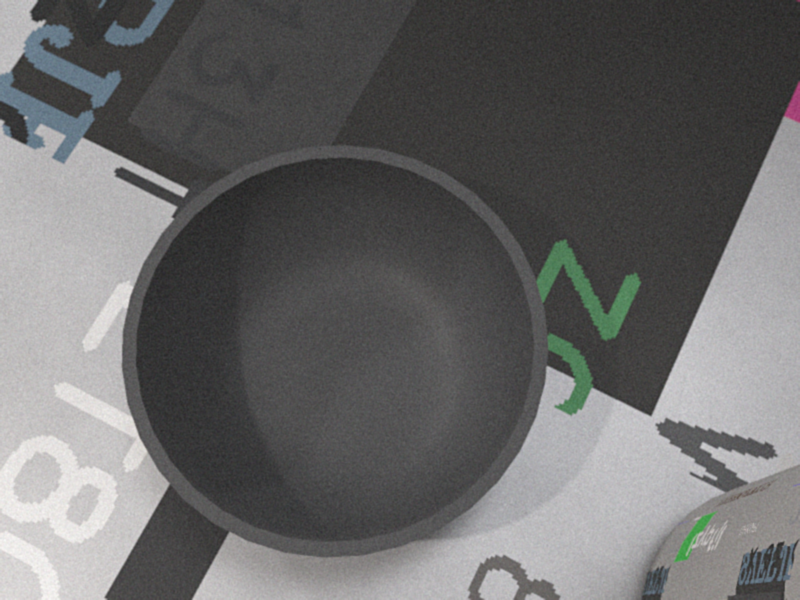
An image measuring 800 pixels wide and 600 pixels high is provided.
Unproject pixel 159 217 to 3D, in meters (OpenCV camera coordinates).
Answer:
(-0.061, -0.021, 0.257)

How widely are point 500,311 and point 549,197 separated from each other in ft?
0.141

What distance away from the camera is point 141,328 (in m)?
0.218

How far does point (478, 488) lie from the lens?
0.678 feet

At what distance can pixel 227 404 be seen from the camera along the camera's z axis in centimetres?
23.7

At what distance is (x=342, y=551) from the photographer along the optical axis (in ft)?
0.665

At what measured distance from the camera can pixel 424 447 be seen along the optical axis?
23.4 centimetres

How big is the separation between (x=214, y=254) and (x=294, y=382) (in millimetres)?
35

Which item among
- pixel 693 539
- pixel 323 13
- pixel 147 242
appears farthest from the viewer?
pixel 323 13

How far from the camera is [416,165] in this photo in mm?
228

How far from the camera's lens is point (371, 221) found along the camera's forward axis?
244mm

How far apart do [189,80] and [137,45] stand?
1.8 centimetres

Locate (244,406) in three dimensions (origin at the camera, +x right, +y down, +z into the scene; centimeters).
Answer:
(-3.6, 2.5, 23.9)

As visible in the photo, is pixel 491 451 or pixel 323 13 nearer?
pixel 491 451

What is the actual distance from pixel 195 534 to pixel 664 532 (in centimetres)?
10.8

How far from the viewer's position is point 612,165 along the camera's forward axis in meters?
0.263

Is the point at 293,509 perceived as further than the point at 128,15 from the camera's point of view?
No
